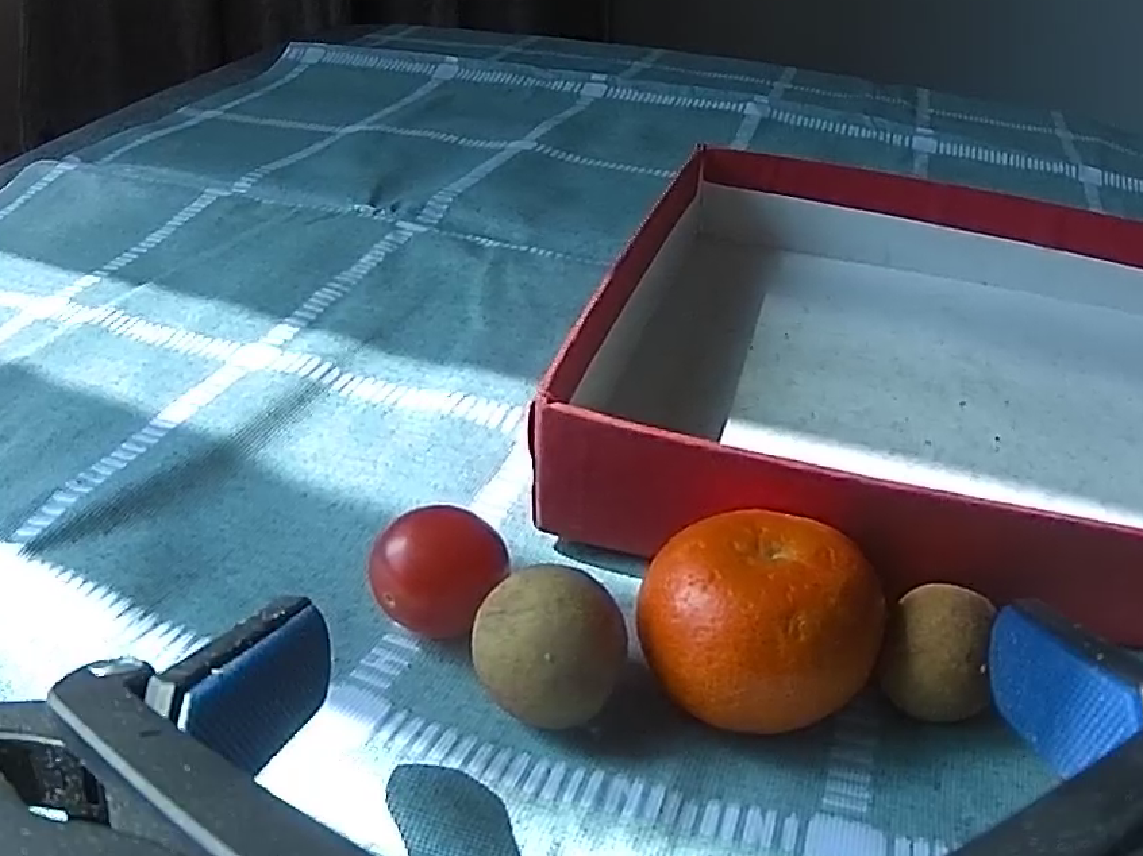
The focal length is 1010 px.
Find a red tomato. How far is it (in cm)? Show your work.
Position in the image: (435, 569)
Edge pixels: (398, 623), (470, 512)
Size in the image = √((470 - 398)² + (623 - 512)²) = 132 px
Actual size ≈ 2.6 cm
Distance from the camera = focal length · actual size / size in the image = 1010 · 2.6 / 132 = 19.9 cm
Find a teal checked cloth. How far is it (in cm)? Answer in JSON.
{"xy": [149, 343], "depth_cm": 27.0}
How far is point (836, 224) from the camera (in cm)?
35.6
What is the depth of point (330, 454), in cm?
23.5
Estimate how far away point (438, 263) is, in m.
0.333
